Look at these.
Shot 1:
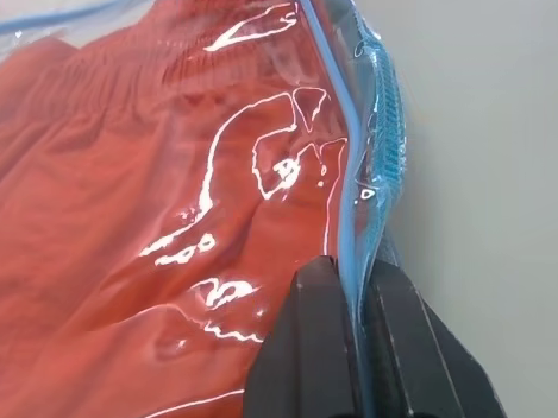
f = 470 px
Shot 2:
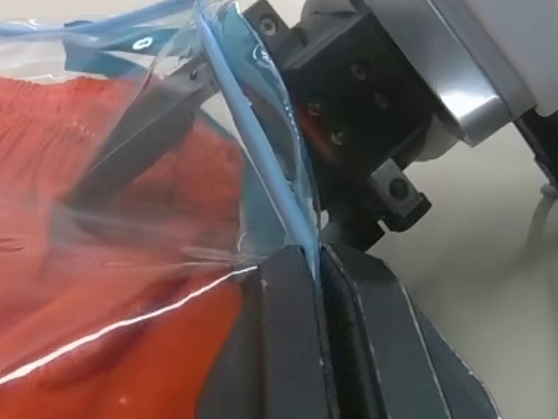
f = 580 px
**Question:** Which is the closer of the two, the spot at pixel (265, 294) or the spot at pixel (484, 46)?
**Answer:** the spot at pixel (265, 294)

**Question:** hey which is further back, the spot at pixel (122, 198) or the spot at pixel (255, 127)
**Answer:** the spot at pixel (122, 198)

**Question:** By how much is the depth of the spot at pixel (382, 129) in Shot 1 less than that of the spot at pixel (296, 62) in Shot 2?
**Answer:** 3.7 centimeters

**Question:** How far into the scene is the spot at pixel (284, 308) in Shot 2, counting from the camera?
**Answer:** around 7.2 centimeters

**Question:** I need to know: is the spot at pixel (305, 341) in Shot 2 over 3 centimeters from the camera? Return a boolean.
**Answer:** true

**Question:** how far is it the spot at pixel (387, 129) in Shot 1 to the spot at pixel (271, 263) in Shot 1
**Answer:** around 4.1 centimeters

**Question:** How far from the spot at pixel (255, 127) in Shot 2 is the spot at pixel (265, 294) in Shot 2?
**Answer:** around 5.9 centimeters

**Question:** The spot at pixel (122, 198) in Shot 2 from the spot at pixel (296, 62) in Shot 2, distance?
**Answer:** around 6.0 centimeters

